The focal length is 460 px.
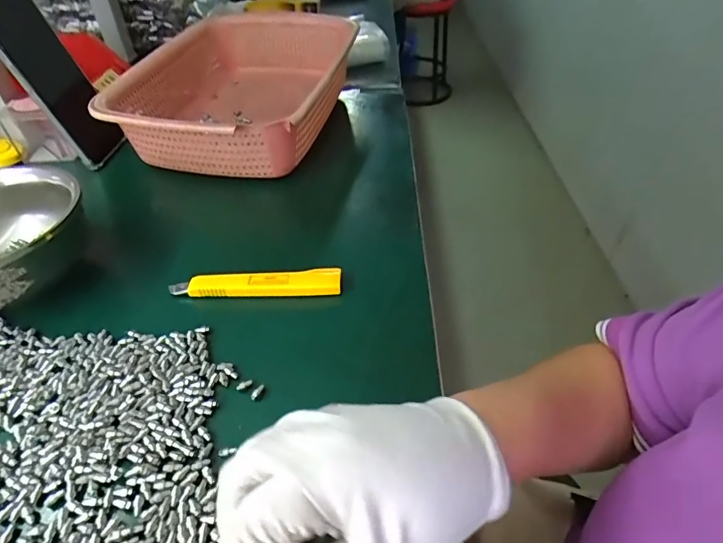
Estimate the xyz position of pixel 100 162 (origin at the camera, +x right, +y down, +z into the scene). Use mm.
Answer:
(-279, -116, 488)

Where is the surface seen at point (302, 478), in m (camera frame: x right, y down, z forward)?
(-0.021, 0.075, 0.165)

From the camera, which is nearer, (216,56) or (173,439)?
(173,439)

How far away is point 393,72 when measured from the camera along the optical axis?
2.174 ft

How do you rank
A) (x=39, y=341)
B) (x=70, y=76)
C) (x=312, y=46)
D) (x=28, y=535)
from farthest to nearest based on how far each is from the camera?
1. (x=312, y=46)
2. (x=70, y=76)
3. (x=39, y=341)
4. (x=28, y=535)

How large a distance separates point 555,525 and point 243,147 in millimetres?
428

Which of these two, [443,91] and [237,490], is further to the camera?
[443,91]

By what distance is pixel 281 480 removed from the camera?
0.17 metres

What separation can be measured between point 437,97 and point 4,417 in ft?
8.01

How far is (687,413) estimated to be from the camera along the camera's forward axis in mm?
264

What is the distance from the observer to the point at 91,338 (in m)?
0.31

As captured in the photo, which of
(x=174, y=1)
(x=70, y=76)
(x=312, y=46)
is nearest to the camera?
(x=70, y=76)

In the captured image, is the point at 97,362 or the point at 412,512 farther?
the point at 97,362

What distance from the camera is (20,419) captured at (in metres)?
0.27

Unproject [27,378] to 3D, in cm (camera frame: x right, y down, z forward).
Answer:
(-21.2, 6.8, 29.0)

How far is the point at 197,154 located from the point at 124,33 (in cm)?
44.1

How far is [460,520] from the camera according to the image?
18.0cm

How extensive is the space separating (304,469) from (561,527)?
1.067 feet

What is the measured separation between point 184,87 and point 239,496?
0.56 metres

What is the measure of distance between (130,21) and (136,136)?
1.347 feet

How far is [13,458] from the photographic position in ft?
0.83

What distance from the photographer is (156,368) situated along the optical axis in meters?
0.29

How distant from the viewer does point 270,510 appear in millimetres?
159
